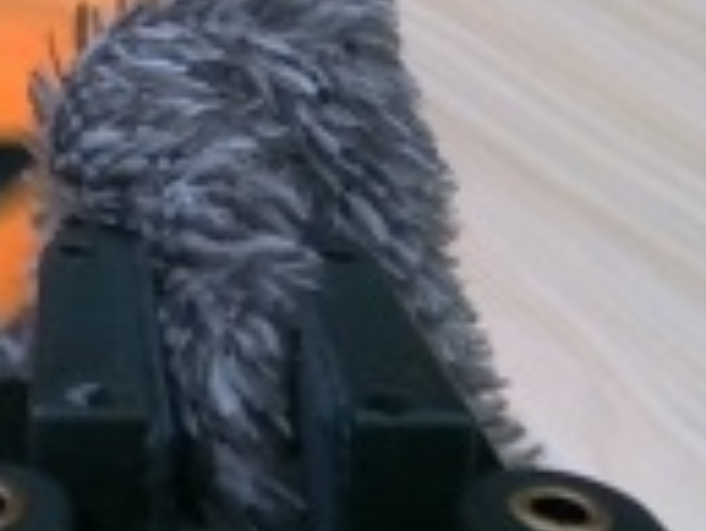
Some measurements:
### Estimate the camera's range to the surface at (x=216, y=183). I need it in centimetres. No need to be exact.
10

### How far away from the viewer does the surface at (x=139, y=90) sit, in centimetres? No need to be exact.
11

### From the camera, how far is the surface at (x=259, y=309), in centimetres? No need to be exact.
9

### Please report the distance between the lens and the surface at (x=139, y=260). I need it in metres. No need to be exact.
0.09

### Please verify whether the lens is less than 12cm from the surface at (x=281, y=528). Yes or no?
yes

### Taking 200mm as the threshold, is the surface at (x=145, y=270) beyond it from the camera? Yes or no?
no

